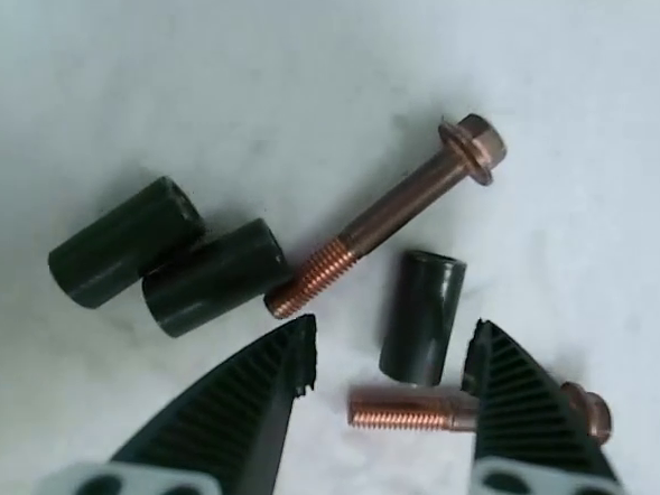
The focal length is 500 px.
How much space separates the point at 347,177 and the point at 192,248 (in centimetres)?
4.4

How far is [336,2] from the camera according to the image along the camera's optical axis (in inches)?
4.96

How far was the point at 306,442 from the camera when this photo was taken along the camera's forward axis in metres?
0.144

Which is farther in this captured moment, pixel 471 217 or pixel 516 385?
pixel 471 217

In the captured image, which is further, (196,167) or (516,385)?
(196,167)

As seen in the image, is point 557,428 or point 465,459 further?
point 465,459

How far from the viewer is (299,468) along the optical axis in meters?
0.145

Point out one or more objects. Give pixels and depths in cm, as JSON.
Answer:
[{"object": "copper bolt", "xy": [387, 218], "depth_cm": 12.7}, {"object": "upright-lying black sleeve", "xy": [425, 316], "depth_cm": 12.6}]

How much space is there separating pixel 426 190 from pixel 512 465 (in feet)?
0.226

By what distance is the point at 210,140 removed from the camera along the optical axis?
0.128 m

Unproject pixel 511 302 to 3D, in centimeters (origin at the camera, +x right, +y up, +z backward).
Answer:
(5.2, -1.6, -14.3)

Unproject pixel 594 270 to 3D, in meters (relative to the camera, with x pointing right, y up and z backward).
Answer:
(0.077, -0.007, -0.144)

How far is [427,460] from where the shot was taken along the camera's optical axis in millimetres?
149

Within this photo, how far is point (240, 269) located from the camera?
0.120 meters

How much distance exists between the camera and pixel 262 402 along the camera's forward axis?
97 mm

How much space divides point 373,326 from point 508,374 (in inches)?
1.76

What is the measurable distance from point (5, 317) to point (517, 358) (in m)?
0.124

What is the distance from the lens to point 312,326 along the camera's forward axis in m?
0.128
